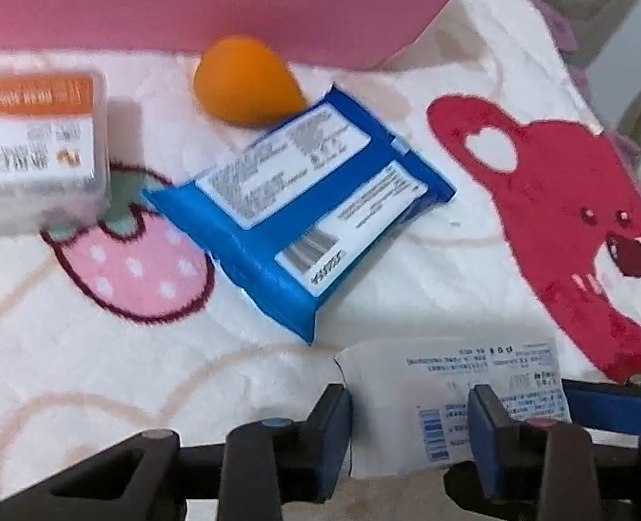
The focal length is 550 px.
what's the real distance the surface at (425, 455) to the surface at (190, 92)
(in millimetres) 193 mm
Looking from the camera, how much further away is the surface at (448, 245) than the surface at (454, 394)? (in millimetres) 113 mm
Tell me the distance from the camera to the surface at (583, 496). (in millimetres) 67 mm
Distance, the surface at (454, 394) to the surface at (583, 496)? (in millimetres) 84 mm
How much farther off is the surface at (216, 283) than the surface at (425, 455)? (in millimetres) 68 mm
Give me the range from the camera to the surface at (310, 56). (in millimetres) 282 mm
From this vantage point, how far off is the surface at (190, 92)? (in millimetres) 247 mm
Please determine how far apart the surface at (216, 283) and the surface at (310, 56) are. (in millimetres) 143 mm
